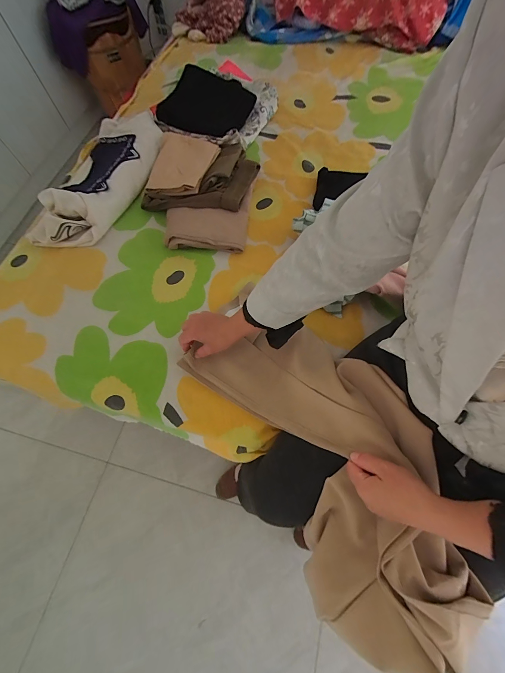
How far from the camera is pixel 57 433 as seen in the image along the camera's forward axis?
1.05 m

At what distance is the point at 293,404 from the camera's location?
1.621 feet

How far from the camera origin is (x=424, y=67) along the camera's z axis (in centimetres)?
98.4

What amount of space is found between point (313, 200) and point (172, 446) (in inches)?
36.41

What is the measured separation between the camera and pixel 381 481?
0.34m

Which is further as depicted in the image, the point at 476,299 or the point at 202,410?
the point at 202,410

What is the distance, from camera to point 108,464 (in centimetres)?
99.9

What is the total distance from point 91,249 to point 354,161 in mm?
771

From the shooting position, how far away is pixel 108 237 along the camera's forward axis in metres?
0.75

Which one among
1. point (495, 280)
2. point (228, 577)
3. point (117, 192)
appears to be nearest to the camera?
point (495, 280)

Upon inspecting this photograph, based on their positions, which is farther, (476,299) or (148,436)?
(148,436)

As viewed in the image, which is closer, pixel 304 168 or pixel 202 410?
pixel 202 410

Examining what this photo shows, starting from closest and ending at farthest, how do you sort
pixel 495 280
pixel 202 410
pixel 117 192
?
pixel 495 280
pixel 202 410
pixel 117 192

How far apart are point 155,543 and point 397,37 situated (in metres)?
1.94

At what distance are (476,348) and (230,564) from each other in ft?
3.18

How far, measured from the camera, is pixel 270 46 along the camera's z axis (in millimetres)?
1107

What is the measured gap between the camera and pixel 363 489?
0.36 meters

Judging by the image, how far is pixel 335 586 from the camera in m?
0.39

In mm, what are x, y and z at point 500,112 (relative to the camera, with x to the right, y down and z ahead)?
(147, -132, 169)

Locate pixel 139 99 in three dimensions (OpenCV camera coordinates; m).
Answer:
(-0.412, -0.869, 1.044)

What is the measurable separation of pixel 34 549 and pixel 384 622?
1.08 m

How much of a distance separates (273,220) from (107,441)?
94.1 cm

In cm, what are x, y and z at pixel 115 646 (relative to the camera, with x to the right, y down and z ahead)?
(-38.1, 86.6, 79.6)
